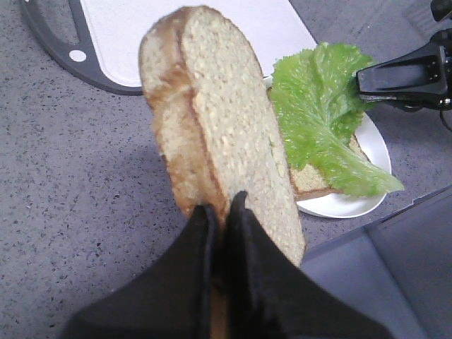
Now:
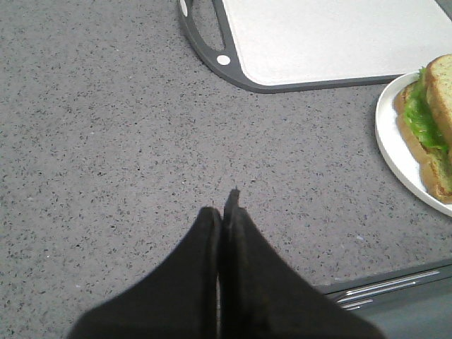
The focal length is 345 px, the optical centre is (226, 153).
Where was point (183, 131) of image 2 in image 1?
[28, 142]
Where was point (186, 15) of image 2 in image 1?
[27, 0]
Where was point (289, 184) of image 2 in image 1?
[157, 196]
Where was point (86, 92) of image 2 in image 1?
out of view
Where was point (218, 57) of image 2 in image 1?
[71, 52]
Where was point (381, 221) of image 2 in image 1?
hidden
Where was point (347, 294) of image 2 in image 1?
hidden
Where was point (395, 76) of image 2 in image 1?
hidden
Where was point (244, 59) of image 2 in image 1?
[103, 56]
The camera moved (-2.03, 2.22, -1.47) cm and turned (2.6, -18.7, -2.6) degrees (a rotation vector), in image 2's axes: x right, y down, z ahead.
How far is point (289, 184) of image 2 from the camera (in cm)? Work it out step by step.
In image 1: (157, 196)
Lens distortion: small
Without the rotation = (157, 196) rotated by (-2.6, 18.7, 2.6) degrees = (268, 211)
Parallax in y = 211 - 184 = 27 px
Pixels from centre = 211 - 153 = 58 px
Depth = (focal length * move down - pixels from centre * move ahead) / parallax = (345 * 2.22 - 58 * (-1.47)) / 27 = (765.9 - (-85.26)) / 27 = 851.16 / 27 = 31.5 cm
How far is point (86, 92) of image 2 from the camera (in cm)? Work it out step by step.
In image 1: out of view, so can't triangulate
Depth by eye ~ 36.0 cm
